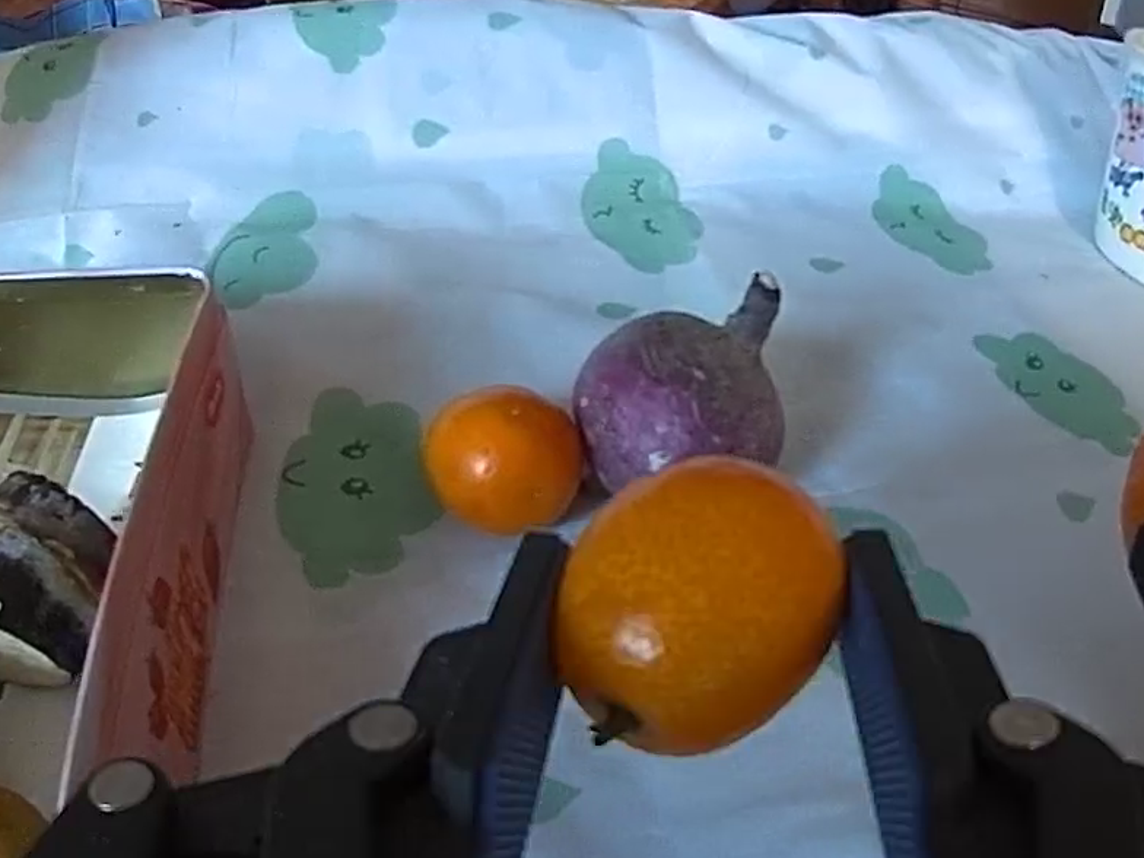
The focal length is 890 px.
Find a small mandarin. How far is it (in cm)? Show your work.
Position in the image: (501, 458)
Opposite edges: (428, 479), (583, 441)
Size in pixels = √((583 − 428)² + (479 − 441)²) = 160 px
Physical size ≈ 3.7 cm
Distance = focal length × physical size ÷ size in pixels = 890 × 3.7 ÷ 160 = 20.6 cm
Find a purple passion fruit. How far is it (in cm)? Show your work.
Position in the image: (680, 407)
Opposite edges: (572, 403), (768, 370)
Size in pixels = √((768 − 572)² + (403 − 370)²) = 199 px
Physical size ≈ 4.6 cm
Distance = focal length × physical size ÷ size in pixels = 890 × 4.6 ÷ 199 = 20.6 cm
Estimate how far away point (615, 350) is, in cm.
20.6
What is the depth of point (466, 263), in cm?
30.1
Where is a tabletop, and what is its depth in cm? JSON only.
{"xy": [731, 152], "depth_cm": 36.3}
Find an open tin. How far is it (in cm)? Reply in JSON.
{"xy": [2, 312], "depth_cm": 19.4}
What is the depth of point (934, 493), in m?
0.234
